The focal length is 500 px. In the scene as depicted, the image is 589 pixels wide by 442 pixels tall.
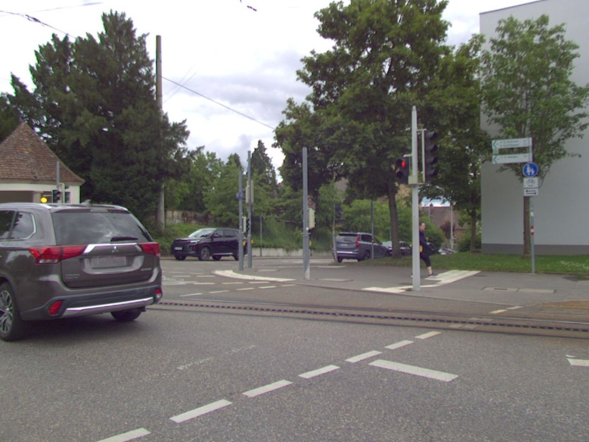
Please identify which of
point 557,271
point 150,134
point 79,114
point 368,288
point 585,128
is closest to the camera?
point 368,288

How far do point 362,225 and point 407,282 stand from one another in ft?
120

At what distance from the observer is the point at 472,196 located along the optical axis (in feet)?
95.8

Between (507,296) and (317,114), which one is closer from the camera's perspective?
(507,296)

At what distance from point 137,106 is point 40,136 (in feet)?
19.9

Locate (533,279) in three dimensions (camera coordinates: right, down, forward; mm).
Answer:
(6627, 1576, 14011)

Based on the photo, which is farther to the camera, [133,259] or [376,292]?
[376,292]

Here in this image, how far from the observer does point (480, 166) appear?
20233 mm

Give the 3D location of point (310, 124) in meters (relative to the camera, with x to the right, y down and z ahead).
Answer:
(0.58, -3.41, 18.01)

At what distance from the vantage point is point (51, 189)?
2338cm

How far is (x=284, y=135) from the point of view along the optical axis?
16528 millimetres

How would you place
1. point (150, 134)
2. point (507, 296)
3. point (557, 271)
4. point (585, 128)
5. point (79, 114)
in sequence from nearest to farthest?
point (507, 296) → point (557, 271) → point (585, 128) → point (79, 114) → point (150, 134)

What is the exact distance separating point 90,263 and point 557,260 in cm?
1602

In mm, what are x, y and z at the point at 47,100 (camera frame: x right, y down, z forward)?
(-13678, -6446, 26860)

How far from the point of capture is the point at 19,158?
75.8ft

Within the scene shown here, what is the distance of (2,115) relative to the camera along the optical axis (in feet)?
85.4

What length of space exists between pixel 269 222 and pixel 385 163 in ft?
70.6

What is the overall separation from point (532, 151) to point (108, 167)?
2180 centimetres

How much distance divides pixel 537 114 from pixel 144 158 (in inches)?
719

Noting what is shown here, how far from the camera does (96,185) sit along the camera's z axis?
24974 mm

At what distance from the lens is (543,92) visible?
50.6 ft

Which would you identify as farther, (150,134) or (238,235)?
(150,134)

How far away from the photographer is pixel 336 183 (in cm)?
2183
